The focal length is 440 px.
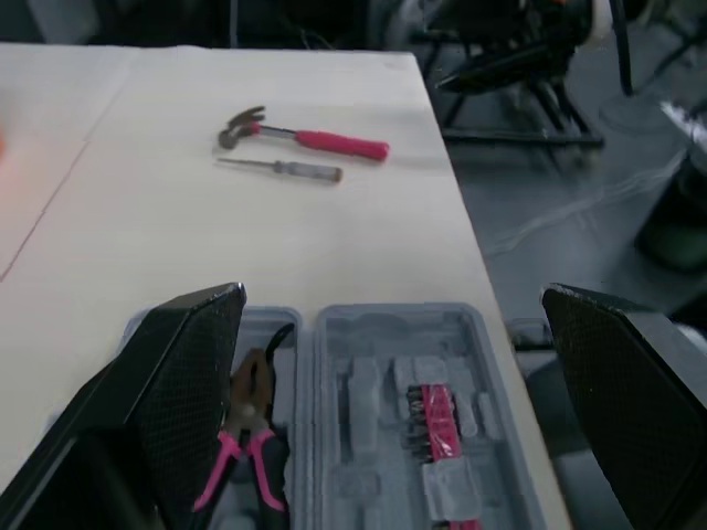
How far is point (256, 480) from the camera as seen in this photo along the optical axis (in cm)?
23.4

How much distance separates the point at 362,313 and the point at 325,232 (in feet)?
0.36

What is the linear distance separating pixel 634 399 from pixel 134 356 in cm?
7.8

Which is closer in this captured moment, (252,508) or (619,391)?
(619,391)

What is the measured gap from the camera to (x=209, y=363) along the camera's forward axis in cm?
7.9

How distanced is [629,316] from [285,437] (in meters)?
0.22

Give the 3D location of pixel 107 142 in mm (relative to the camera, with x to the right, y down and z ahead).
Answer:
(-268, -133, 465)

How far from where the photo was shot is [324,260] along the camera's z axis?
1.213ft

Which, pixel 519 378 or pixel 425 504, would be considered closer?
pixel 425 504

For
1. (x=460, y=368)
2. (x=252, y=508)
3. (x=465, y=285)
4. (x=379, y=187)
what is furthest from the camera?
(x=379, y=187)

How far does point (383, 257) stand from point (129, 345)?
317 millimetres

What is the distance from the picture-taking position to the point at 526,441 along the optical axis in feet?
0.89

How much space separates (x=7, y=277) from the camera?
1.114ft

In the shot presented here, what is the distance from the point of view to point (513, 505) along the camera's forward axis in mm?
243

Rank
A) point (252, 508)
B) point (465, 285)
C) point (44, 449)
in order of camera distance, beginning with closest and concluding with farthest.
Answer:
point (44, 449), point (252, 508), point (465, 285)

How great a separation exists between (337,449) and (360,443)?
0.047ft

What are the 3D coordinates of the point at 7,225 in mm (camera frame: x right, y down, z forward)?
(-305, -35, 376)

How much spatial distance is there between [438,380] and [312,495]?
0.11m

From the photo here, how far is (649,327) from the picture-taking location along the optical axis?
0.07 meters

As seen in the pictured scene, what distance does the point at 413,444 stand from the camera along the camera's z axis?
0.26 metres

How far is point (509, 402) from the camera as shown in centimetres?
29.1

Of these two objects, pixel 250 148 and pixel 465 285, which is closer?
pixel 465 285

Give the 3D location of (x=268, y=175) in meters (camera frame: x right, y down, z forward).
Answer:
(-0.088, -0.093, 0.446)
